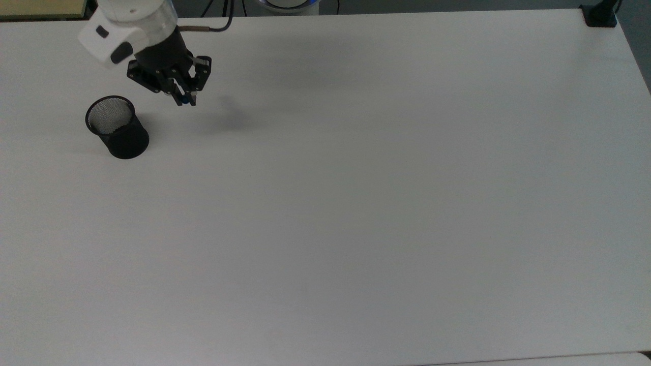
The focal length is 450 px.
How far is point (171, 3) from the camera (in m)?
0.603
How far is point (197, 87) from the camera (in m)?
0.741
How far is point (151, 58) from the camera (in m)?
0.638
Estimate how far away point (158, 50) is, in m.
0.628
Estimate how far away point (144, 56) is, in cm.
63.5
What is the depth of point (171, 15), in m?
0.604
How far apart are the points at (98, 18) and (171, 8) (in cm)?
9.1
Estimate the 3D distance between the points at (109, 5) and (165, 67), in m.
0.122
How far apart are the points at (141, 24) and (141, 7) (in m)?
0.024
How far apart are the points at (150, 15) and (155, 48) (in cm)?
6.0
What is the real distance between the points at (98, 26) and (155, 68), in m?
0.095
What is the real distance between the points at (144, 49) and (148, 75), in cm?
11.3
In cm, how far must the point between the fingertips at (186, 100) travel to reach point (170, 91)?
4.6
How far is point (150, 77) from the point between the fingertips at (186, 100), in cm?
7.2
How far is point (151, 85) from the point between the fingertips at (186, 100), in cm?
7.3
